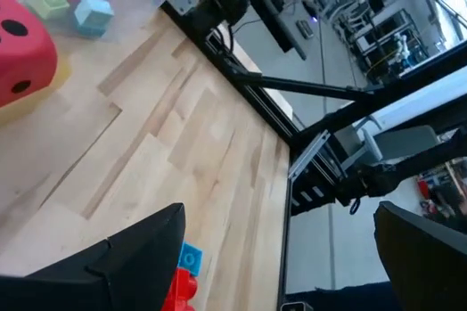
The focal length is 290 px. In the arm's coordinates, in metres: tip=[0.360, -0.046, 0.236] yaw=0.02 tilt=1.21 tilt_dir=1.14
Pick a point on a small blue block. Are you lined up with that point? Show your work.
Small blue block: at (191, 254)
Going straight down, the gripper lands at: (41, 306)
Gap right in the image ≈ 0.131 m
Gap up in the image ≈ 0.075 m
Image right, in the arm's axes = (cos(yaw), sin(yaw)) = (cos(0.02), sin(0.02)) = (1.000, 0.020)
Image up, in the arm's axes = (-sin(yaw), cos(yaw)) = (-0.020, 1.000)
Move = gap right × image right + gap up × image up = 0.131 × (1.000, 0.020) + 0.075 × (-0.020, 1.000) = (0.130, 0.078) m
Target = tip + move = (0.360, -0.046) + (0.130, 0.078) = (0.490, 0.032) m
Distance to move = √(0.130² + 0.078²) = 0.152 m
Lined up (within 0.02 m)? 0.152 ≥ 0.02, so no
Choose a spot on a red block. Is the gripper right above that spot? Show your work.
Red block: at (11, 61)
Going straight down, the gripper lands at: (41, 306)
Gap right in the image ≈ -0.108 m
Gap up in the image ≈ 0.143 m
Image right, in the arm's axes = (cos(yaw), sin(yaw)) = (cos(0.02), sin(0.02)) = (1.000, 0.020)
Image up, in the arm's axes = (-sin(yaw), cos(yaw)) = (-0.020, 1.000)
Move = gap right × image right + gap up × image up = -0.108 × (1.000, 0.020) + 0.143 × (-0.020, 1.000) = (-0.111, 0.141) m
Target = tip + move = (0.360, -0.046) + (-0.111, 0.141) = (0.249, 0.095) m
Distance to move = √((-0.111)² + 0.141²) = 0.179 m
Lined up (within 0.02 m)? 0.179 ≥ 0.02, so no
